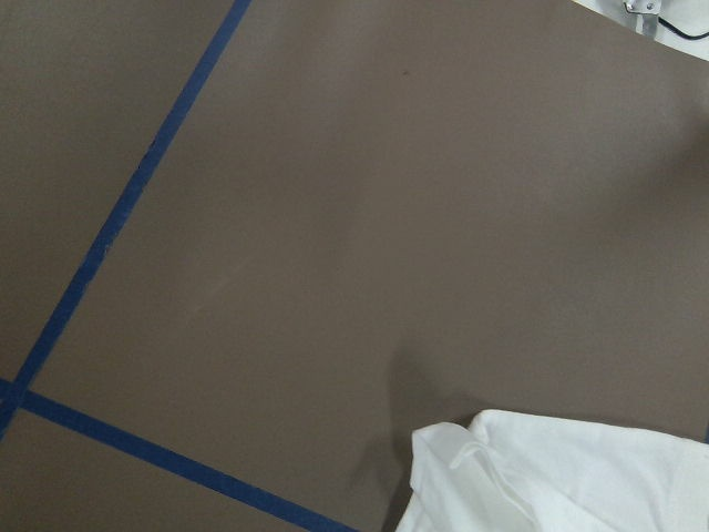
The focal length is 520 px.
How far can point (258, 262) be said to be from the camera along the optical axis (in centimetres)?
30.9

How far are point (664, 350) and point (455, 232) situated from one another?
6.13 inches

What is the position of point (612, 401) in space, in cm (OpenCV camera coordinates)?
(16.1, 8.3, 32.2)

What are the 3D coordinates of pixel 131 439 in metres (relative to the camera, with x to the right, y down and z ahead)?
(-0.121, 0.092, 0.279)

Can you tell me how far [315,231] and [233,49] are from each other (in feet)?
0.438

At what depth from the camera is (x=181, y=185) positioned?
0.313m

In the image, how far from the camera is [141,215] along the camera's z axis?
1.003ft

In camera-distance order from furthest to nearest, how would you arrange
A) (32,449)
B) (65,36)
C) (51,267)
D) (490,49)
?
1. (490,49)
2. (65,36)
3. (51,267)
4. (32,449)

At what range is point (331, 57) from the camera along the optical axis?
0.345 meters

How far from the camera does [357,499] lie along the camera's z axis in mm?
289

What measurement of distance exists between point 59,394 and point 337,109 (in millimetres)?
236

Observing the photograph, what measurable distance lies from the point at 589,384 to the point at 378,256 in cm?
15.4

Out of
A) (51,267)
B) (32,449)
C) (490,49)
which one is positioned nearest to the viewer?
(32,449)

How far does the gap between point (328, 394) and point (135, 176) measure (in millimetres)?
173

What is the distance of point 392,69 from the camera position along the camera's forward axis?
1.148ft

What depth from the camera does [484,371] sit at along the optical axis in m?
0.314

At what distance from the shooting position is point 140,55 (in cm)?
32.7

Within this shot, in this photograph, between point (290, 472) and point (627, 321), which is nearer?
point (290, 472)

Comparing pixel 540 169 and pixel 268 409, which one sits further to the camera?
pixel 540 169

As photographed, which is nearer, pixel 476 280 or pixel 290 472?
pixel 290 472

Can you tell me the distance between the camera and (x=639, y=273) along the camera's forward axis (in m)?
0.342

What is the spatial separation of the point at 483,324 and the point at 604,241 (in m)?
0.104

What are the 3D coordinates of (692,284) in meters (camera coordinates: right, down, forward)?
(0.227, 0.010, 0.346)
